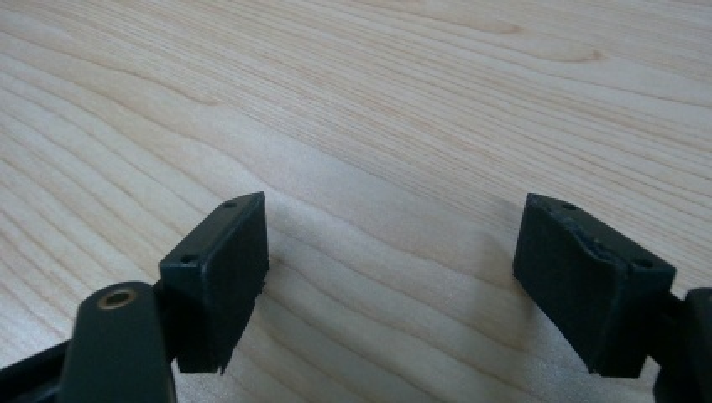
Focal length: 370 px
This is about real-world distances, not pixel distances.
The spot at pixel (304, 197) to the spot at pixel (215, 24), how far? A rough figure will do.
Answer:
Roughly 97 mm in a straight line.
please estimate depth for the spot at pixel (215, 24)
A rough figure will do.
Answer:
I'd say 157 mm.
Are the camera and the spot at pixel (306, 200) more than 80 mm apart?
Answer:
Yes.
What's the distance to the spot at pixel (182, 195) from the camera position? A rough figure will do.
Answer:
Around 116 mm.
